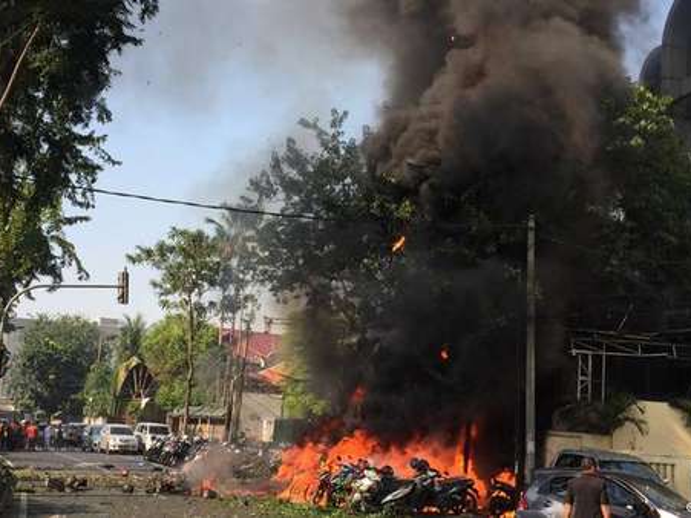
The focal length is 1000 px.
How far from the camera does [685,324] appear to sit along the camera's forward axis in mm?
27116

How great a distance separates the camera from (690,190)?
3002cm

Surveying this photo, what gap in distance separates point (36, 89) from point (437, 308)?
1049cm

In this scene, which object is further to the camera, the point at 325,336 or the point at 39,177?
the point at 325,336

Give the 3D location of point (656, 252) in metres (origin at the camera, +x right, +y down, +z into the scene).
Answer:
(8.92, -0.20, 28.47)

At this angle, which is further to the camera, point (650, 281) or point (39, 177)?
point (650, 281)

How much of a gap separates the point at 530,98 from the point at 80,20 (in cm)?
1136

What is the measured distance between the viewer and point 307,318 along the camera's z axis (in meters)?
28.4

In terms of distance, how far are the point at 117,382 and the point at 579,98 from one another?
184 ft

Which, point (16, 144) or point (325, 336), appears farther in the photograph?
point (325, 336)

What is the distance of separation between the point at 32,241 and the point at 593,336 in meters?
20.3

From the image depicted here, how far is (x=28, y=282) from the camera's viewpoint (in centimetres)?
3934

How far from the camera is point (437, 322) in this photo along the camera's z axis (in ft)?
79.5

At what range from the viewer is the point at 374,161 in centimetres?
2735

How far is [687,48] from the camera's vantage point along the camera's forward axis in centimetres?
3812

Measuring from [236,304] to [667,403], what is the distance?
19.9m

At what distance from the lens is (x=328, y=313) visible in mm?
27901

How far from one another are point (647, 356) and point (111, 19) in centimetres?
1483

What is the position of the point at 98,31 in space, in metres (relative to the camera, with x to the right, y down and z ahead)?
(-4.98, -4.60, 20.22)

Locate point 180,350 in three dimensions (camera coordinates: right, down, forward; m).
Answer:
(-10.96, 6.05, 66.29)

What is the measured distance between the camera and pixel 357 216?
26.6 m
